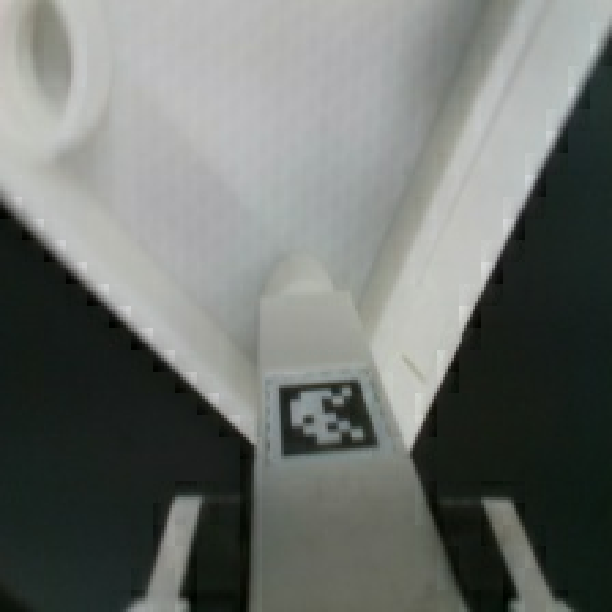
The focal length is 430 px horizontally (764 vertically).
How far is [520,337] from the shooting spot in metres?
0.192

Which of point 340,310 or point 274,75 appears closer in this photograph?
point 340,310

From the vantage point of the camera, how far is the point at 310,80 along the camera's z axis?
0.535 feet

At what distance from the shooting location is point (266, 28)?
0.158m

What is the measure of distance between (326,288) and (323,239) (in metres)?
0.015

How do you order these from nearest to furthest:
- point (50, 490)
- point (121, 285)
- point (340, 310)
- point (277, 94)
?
point (340, 310) < point (121, 285) < point (277, 94) < point (50, 490)

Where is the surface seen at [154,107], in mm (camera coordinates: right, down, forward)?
(-57, -40, 159)

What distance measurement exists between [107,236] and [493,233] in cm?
13.6

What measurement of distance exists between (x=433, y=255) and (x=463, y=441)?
68 millimetres

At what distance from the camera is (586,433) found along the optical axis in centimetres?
20.4

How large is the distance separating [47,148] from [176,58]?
0.151 feet

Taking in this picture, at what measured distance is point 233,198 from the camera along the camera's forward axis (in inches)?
6.61

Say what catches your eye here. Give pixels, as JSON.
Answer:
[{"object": "leg block", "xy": [331, 438]}]

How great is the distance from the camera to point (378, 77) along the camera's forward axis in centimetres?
16.5

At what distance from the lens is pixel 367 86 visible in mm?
165

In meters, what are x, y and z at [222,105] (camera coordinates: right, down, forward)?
(-0.033, -0.041, 0.162)

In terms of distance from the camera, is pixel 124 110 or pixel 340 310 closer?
pixel 340 310

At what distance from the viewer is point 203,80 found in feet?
0.523
